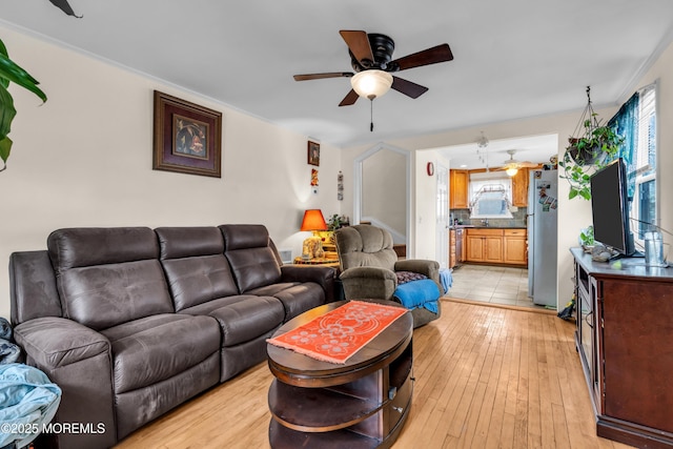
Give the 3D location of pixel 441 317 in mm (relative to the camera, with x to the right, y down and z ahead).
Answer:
(1206, 1066, 3566)

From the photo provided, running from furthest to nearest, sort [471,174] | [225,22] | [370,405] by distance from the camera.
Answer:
[471,174] → [225,22] → [370,405]

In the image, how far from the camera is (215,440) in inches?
63.7

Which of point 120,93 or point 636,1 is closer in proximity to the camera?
point 636,1

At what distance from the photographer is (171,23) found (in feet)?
6.38

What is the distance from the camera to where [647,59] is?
235 cm

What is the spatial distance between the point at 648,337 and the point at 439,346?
4.84 feet

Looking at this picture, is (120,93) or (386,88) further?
(120,93)

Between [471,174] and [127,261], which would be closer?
[127,261]

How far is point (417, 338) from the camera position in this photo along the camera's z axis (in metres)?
2.95

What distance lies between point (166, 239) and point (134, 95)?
1229mm

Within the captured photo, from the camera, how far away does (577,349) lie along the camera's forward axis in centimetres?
257

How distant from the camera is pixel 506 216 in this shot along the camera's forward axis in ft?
24.3

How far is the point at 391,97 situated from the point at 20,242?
316 centimetres

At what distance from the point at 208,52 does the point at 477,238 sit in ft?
22.0

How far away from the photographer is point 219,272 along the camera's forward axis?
2775mm

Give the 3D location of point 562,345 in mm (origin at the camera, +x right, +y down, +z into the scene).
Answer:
(2007, 1076, 2754)

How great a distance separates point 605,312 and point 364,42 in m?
1.94

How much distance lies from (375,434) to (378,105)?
9.74 feet

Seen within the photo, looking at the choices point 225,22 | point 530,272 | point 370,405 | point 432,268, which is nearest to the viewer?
point 370,405

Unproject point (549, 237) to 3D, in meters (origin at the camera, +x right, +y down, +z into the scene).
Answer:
(2.68, 0.16, 3.89)

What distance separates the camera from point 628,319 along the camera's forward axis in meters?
1.57

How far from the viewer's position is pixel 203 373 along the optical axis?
1.97 metres
